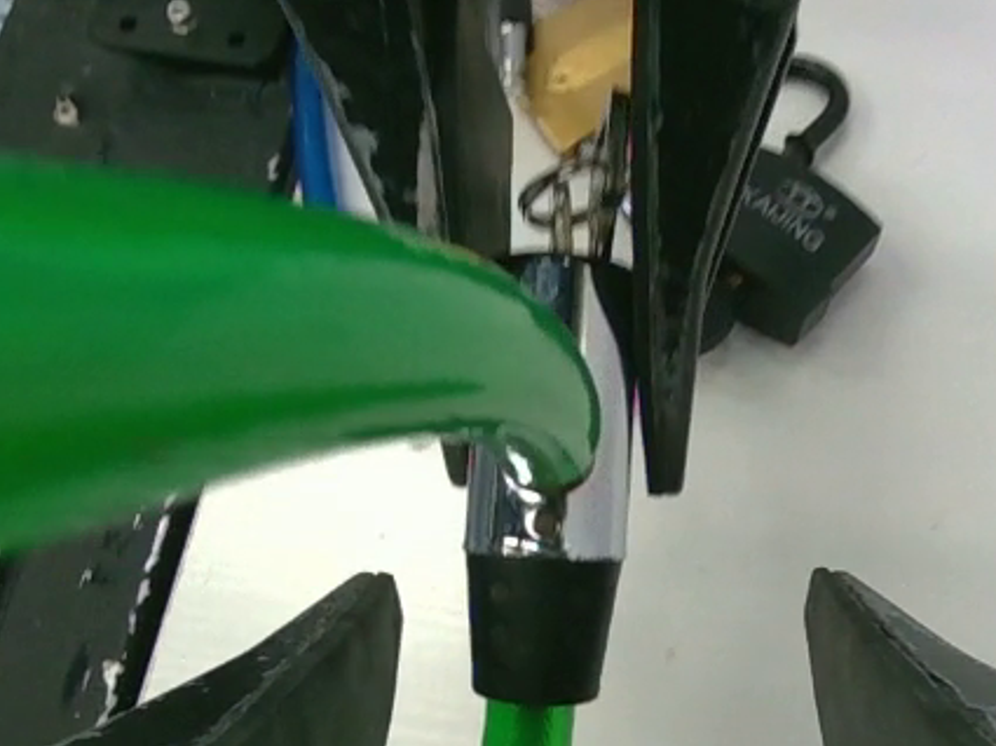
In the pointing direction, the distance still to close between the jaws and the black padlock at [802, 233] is 0.179 m.
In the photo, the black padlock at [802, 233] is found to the right of the gripper.
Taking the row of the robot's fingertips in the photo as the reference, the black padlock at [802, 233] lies above it.
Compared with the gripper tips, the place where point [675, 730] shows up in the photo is lower.
